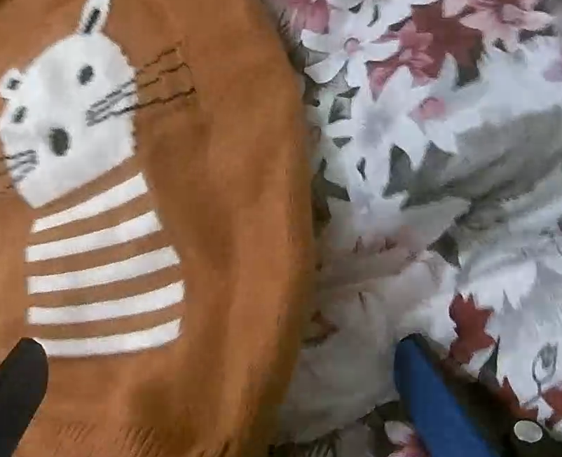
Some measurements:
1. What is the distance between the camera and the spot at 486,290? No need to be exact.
9 centimetres
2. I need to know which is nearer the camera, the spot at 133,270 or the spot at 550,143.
The spot at 550,143
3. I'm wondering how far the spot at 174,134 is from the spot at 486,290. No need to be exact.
9 centimetres
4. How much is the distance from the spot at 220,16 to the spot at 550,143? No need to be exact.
10 centimetres
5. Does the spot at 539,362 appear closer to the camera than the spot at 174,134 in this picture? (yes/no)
Yes
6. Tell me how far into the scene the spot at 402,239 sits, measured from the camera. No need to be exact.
10 centimetres
